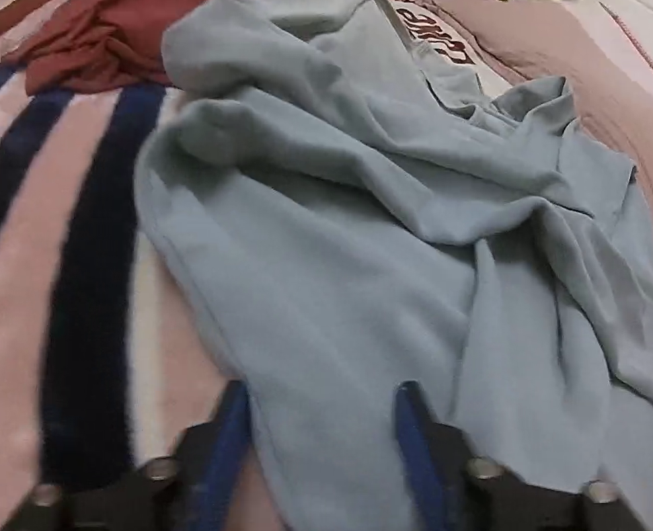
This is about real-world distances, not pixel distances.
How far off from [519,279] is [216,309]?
132 mm

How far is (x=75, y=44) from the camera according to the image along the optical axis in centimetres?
22.3

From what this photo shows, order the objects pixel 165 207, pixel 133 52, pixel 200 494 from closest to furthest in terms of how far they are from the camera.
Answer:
1. pixel 200 494
2. pixel 165 207
3. pixel 133 52

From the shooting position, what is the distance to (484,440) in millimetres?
110

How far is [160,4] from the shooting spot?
0.247m

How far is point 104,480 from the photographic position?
0.303 ft

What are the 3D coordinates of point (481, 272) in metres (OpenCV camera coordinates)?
(0.065, 0.003, 0.162)

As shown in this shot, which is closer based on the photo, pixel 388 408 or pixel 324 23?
pixel 388 408

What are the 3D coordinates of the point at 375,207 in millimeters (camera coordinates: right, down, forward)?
(22, -26, 180)

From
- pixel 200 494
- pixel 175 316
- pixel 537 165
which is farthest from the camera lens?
pixel 537 165

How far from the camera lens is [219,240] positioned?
0.149 meters

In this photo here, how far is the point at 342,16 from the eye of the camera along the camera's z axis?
0.861ft

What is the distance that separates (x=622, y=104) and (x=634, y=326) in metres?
0.303

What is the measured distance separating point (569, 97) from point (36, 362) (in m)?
0.398

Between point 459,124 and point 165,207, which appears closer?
point 165,207

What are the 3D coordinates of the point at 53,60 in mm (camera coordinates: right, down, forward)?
(-196, -152, 218)

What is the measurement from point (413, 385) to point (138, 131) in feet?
0.620

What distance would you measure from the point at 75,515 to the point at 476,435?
111 millimetres

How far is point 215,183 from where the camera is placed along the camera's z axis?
0.168 metres

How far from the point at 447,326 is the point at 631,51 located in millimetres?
799

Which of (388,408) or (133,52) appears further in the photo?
(133,52)

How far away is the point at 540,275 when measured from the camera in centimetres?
17.7

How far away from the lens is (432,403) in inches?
4.88
